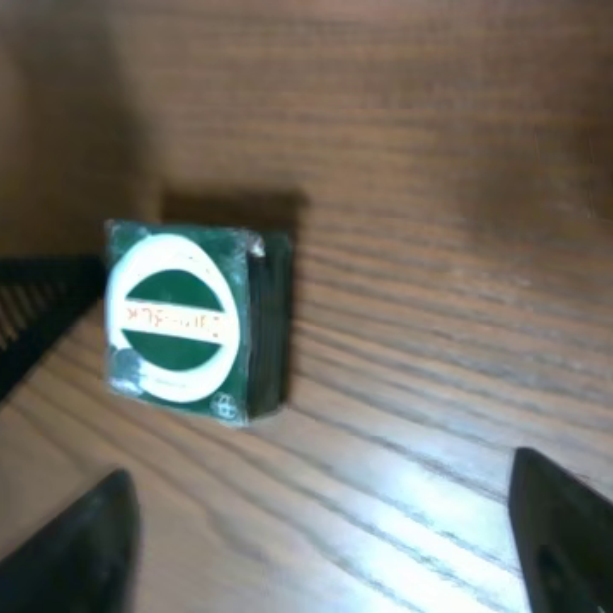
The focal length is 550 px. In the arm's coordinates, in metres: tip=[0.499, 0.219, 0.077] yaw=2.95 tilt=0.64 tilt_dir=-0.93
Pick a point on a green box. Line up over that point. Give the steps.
Green box: at (200, 283)
Spot straight below the gripper: (442, 417)
Offset right in the image ≈ -0.070 m
Offset up in the image ≈ 0.039 m
Image right, in the arm's axes = (cos(yaw), sin(yaw)) = (cos(2.95), sin(2.95)) = (-0.982, 0.190)
Image up, in the arm's axes = (-sin(yaw), cos(yaw)) = (-0.190, -0.982)
Move = offset right × image right + offset up × image up = -0.070 × (-0.982, 0.190) + 0.039 × (-0.190, -0.982) = (0.061, -0.052) m
Goal = tip + move = (0.499, 0.219) + (0.061, -0.052) = (0.560, 0.167) m
Distance to move = √(0.061² + (-0.052)²) = 0.080 m
Lined up before moving (within 0.02 m)? 0.080 ≥ 0.02, so no
